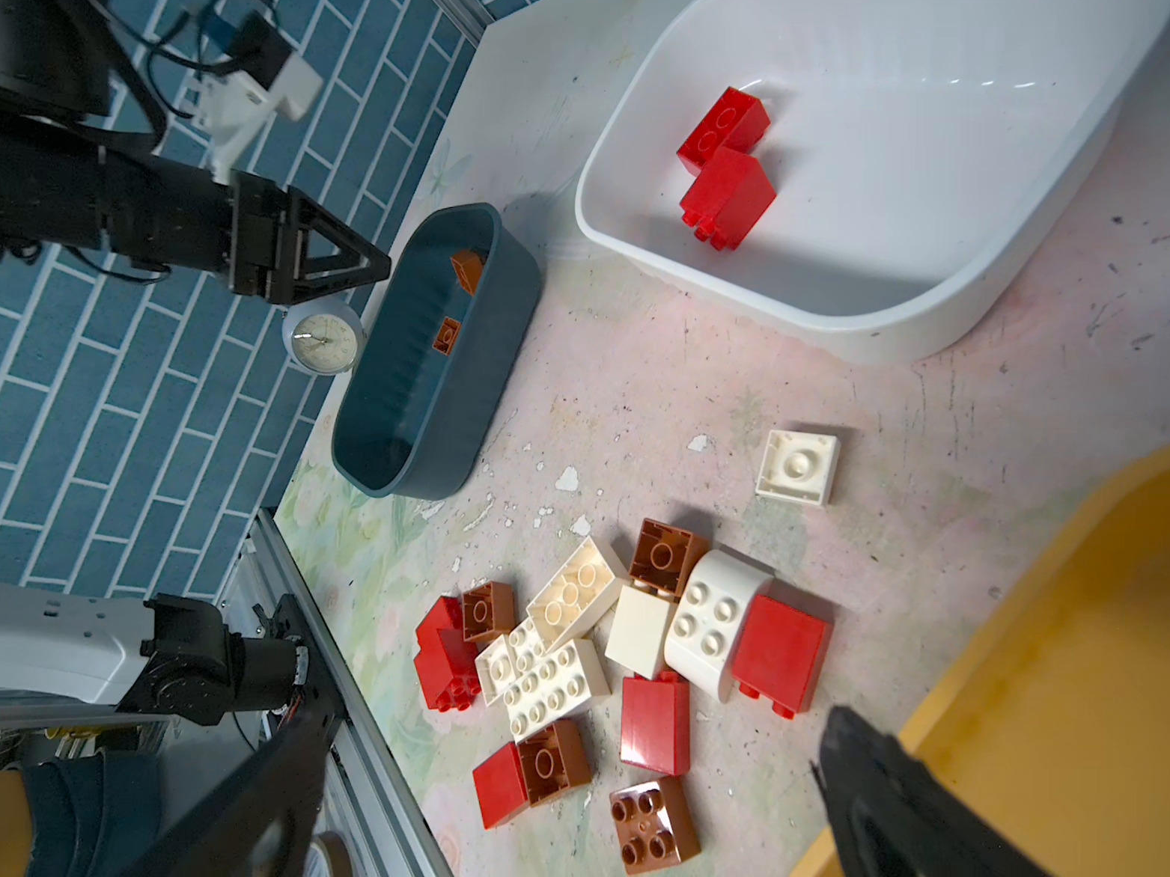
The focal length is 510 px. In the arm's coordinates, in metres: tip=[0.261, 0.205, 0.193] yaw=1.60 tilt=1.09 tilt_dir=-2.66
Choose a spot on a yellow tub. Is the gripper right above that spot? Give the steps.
Yellow tub: at (1091, 725)
Where the gripper would land: (827, 719)
Error right in the picture ≈ 0.084 m
Error up in the picture ≈ -0.002 m
Picture right, in the arm's axes = (cos(yaw), sin(yaw)) = (cos(1.60), sin(1.60)) = (-0.029, 1.000)
Picture up, in the arm's axes = (-sin(yaw), cos(yaw)) = (-1.000, -0.029)
Move = error right · picture right + error up · picture up = 0.084 · (-0.029, 1.000) + (-0.002) · (-1.000, -0.029) = (0.000, 0.084) m
Target = tip + move = (0.261, 0.205) + (0.000, 0.084) = (0.261, 0.289) m
Distance to move = √(0.000² + 0.084²) = 0.084 m
Lined up (within 0.02 m)? 0.084 ≥ 0.02, so no
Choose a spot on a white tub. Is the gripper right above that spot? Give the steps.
White tub: at (942, 93)
Where the gripper would land: (827, 719)
Error right in the picture ≈ 0.120 m
Error up in the picture ≈ 0.270 m
Picture right, in the arm's axes = (cos(yaw), sin(yaw)) = (cos(1.60), sin(1.60)) = (-0.029, 1.000)
Picture up, in the arm's axes = (-sin(yaw), cos(yaw)) = (-1.000, -0.029)
Move = error right · picture right + error up · picture up = 0.120 · (-0.029, 1.000) + 0.270 · (-1.000, -0.029) = (-0.273, 0.112) m
Target = tip + move = (0.261, 0.205) + (-0.273, 0.112) = (-0.012, 0.317) m
Distance to move = √((-0.273)² + 0.112²) = 0.295 m
Lined up (within 0.02 m)? 0.295 ≥ 0.02, so no
